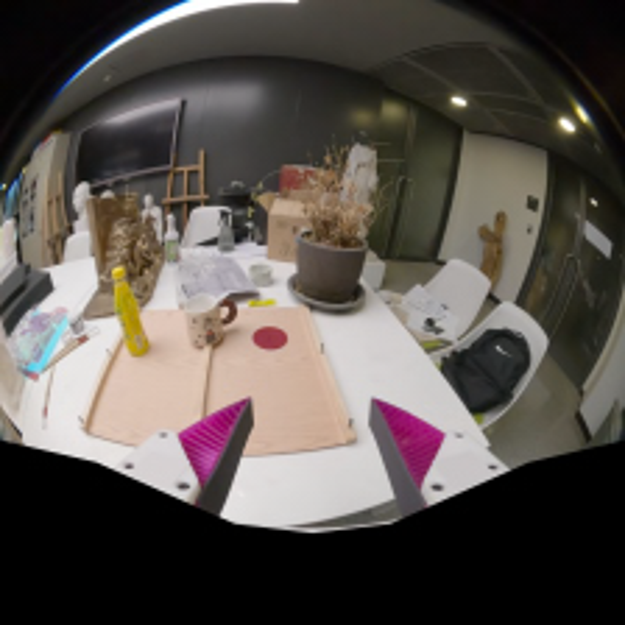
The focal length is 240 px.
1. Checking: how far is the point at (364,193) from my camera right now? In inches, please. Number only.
79.5
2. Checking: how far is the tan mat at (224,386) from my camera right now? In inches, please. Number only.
18.8
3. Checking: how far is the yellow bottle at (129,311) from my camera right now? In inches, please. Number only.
17.0
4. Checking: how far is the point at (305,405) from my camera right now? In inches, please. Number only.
18.2
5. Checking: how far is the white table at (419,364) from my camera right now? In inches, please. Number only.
24.0
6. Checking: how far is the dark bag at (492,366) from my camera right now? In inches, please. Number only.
31.5
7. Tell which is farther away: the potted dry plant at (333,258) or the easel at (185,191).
easel
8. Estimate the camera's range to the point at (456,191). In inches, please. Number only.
129.5
